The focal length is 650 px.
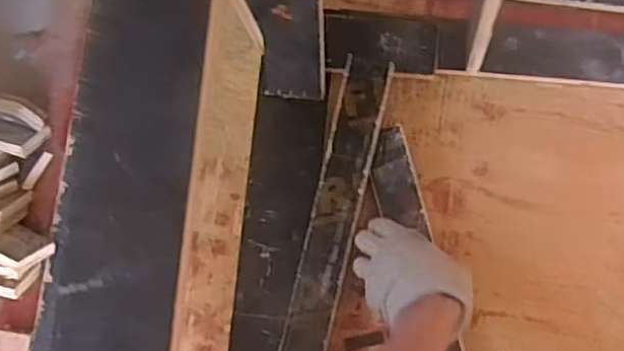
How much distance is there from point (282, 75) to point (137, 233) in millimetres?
413

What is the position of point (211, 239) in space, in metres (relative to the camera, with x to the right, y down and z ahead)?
(-0.109, 0.073, 0.743)

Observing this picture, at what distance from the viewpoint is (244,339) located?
70.7 centimetres

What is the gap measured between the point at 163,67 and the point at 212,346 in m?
0.461

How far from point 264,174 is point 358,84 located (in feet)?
0.470

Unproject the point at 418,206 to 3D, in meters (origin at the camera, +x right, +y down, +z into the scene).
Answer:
(0.117, 0.034, 0.690)

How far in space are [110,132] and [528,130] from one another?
19.87 inches

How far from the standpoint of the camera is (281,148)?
732mm

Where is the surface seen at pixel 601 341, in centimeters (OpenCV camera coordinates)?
(31.6, 18.1, 67.2)

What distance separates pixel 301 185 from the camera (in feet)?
2.369

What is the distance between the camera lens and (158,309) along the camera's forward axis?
0.329 meters

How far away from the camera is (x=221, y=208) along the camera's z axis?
29.34 inches

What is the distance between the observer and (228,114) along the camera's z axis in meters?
0.767

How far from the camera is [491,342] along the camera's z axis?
2.259 feet

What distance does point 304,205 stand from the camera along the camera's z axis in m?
0.715

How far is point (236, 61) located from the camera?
2.541ft

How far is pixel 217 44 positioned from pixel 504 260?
16.07 inches
